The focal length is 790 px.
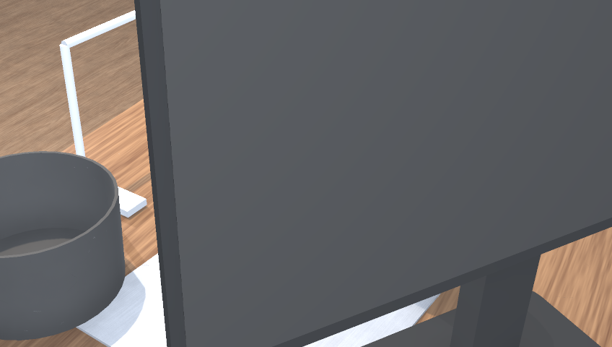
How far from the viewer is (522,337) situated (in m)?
0.706

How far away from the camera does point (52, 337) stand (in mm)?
708

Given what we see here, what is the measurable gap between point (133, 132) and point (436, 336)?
1.654 feet

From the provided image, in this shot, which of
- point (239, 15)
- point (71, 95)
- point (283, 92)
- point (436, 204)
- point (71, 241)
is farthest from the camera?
point (71, 95)

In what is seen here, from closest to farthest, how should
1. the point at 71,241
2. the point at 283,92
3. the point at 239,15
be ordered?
the point at 239,15 → the point at 283,92 → the point at 71,241

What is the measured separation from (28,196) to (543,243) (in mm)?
512

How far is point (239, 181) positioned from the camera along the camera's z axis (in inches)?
16.39

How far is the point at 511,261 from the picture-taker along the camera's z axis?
1.913 feet

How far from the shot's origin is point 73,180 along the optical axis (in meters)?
0.800

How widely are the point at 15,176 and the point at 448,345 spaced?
45.4 centimetres

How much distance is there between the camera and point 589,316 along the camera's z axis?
29.51 inches

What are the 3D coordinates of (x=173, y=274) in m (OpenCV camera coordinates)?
(-0.072, 0.054, 0.426)

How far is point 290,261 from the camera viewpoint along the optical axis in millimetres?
465

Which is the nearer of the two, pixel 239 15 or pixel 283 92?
pixel 239 15

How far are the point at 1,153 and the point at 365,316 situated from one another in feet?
6.393

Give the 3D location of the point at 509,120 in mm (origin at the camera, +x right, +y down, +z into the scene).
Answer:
(130, -34, 502)

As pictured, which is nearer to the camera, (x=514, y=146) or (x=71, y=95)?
(x=514, y=146)

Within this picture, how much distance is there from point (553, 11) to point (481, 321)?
10.21 inches

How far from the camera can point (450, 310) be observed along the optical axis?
2.467ft

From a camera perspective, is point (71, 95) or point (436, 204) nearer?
point (436, 204)

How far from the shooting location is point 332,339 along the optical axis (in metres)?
0.711

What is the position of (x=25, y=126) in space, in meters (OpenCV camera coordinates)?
(-0.847, -0.143, 2.381)

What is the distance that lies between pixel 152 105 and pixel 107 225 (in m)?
0.360
